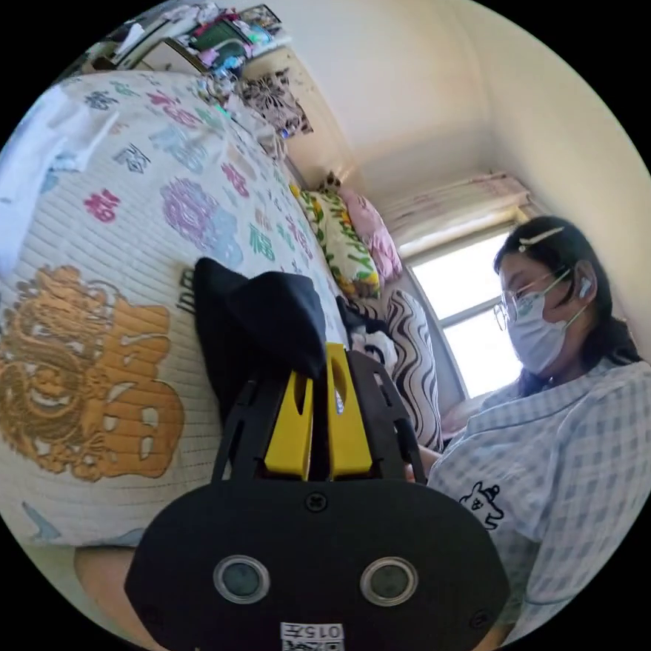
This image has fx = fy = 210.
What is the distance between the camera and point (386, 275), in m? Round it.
1.75 meters.
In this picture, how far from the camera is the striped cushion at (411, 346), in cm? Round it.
114 centimeters.
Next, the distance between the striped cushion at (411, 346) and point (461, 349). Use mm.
932 millimeters.
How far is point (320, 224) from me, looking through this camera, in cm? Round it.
150 centimeters.
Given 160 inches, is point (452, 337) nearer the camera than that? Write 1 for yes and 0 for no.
1
